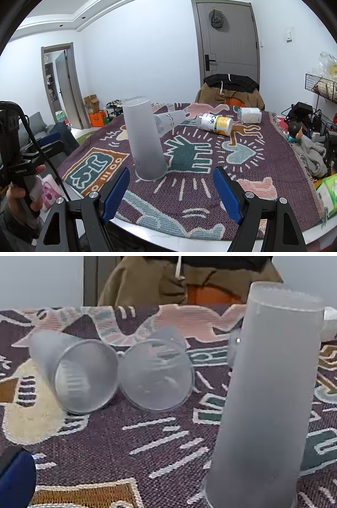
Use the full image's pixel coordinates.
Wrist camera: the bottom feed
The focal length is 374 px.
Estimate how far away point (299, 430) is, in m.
0.260
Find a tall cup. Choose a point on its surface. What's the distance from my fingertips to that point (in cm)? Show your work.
Where the fingertips would meet: at (187, 437), depth ≈ 13.1 cm
Tall cup: at (264, 416), depth ≈ 25.0 cm
Forward = object depth - fingertip depth = 25.0 - 13.1 = 11.9 cm
Right of the fingertips ≈ 5.3 cm
Down from the fingertips ≈ 1.8 cm
Distance = √(forward² + right² + down²) = √(11.9² + 5.3² + 1.8²) = 13.2 cm
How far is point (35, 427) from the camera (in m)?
0.373
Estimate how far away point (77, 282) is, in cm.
183.2
